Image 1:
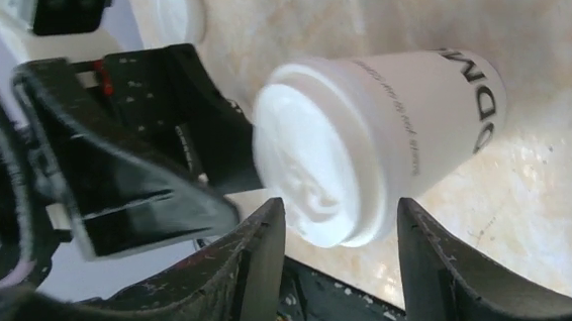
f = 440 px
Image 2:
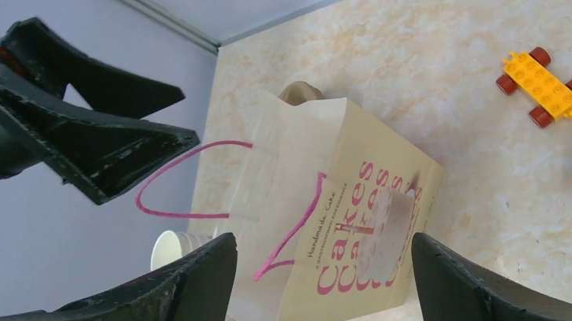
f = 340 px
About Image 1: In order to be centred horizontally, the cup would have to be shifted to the left.
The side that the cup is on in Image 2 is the left.
